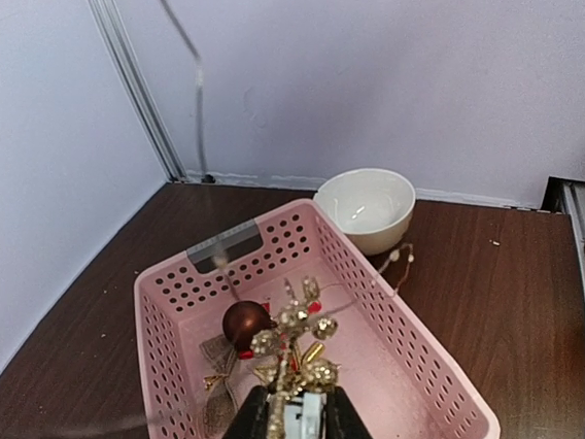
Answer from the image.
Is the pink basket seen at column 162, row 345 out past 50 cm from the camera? no
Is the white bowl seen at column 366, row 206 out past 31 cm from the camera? yes
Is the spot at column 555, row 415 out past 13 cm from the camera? yes
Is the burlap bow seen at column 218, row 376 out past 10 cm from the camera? yes
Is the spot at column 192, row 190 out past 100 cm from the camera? no
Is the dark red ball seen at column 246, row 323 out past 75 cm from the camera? no
